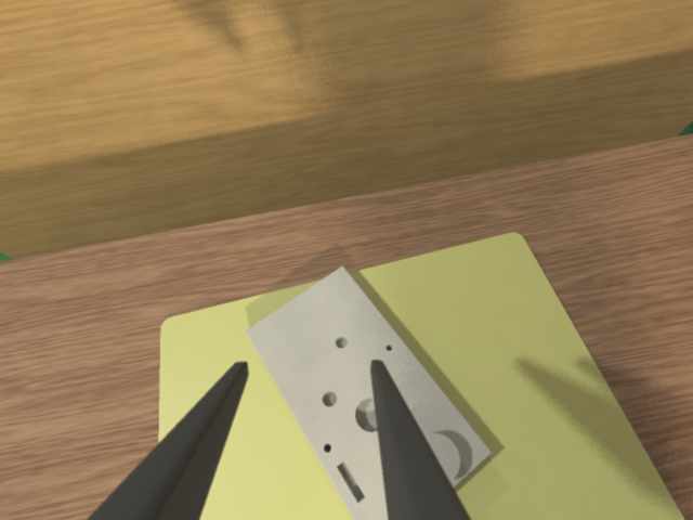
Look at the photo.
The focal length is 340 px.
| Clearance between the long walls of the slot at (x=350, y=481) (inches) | 0.2 |
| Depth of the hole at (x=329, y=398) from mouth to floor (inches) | 0.2 |
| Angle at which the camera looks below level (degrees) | 63 |
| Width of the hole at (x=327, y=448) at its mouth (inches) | 0.2 |
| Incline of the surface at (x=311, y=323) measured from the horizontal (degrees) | 0 |
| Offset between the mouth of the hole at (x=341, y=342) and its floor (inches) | 0.2 |
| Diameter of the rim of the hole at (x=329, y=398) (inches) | 0.4 |
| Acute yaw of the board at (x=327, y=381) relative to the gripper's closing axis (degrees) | 55 |
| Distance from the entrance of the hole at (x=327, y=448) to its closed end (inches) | 0.4 |
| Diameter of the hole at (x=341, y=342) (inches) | 0.4 |
